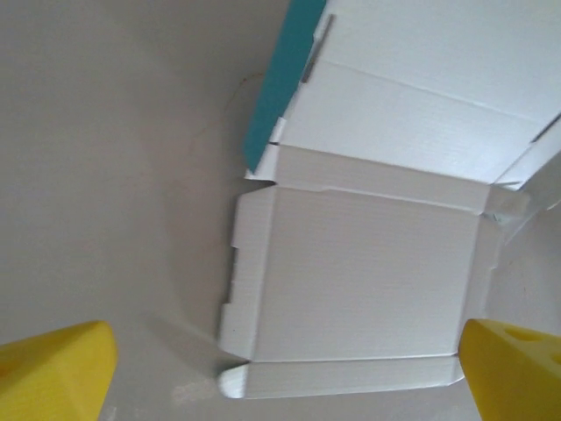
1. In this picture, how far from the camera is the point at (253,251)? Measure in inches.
About 9.8 in from the camera.
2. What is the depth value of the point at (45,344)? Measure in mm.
It's about 78 mm away.
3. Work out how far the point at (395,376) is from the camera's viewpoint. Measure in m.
0.290 m from the camera.
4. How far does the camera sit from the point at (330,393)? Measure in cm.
27.0 cm or so.
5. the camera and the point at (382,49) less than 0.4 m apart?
yes
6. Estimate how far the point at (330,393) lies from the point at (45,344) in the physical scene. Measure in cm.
Close to 24.1 cm.
